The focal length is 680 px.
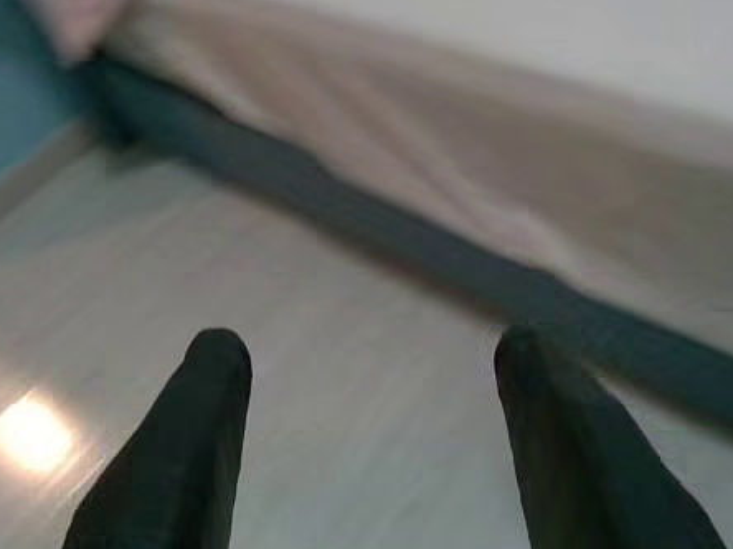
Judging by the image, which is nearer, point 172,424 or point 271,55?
point 172,424

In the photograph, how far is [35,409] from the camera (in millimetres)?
951

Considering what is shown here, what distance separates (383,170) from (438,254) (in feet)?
0.485

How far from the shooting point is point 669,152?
1.764 feet

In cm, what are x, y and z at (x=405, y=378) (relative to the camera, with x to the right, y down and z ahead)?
(4.8, 13.3, 89.2)

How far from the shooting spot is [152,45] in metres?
0.885

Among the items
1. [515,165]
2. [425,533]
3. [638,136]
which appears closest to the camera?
[638,136]

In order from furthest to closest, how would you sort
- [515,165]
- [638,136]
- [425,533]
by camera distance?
1. [425,533]
2. [515,165]
3. [638,136]

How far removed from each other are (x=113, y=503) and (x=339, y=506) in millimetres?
792

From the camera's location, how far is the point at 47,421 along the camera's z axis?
0.937 m

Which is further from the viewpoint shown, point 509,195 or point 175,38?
point 175,38

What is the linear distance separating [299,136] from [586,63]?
373mm

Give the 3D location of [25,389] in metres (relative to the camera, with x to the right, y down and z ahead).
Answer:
(-0.501, 0.170, 0.975)

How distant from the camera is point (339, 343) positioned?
93.6cm

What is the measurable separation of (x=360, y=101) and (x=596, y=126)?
25.7 cm

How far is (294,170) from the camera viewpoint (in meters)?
0.919

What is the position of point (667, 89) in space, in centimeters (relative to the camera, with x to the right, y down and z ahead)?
(23.1, -14.3, 53.3)

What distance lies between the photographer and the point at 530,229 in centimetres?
69.3

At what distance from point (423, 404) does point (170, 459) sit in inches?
32.06

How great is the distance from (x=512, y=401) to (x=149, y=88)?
100.0 cm

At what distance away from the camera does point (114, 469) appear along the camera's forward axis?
7.1 cm

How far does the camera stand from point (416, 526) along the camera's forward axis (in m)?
0.793
